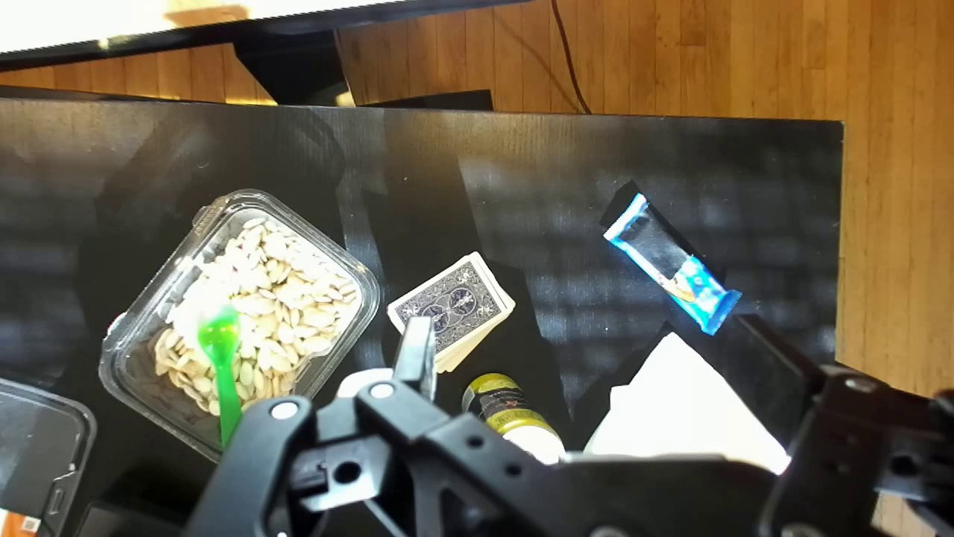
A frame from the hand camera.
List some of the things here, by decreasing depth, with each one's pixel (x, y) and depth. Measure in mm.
white paper napkin: [677, 403]; 523 mm
blue snack bar: [639, 233]; 508 mm
deck of playing cards: [464, 302]; 485 mm
clear plastic container: [47, 438]; 452 mm
pumpkin seed: [316, 344]; 428 mm
yellow bottle: [497, 399]; 420 mm
green plastic spoon: [218, 333]; 412 mm
clear plastic container: [127, 366]; 404 mm

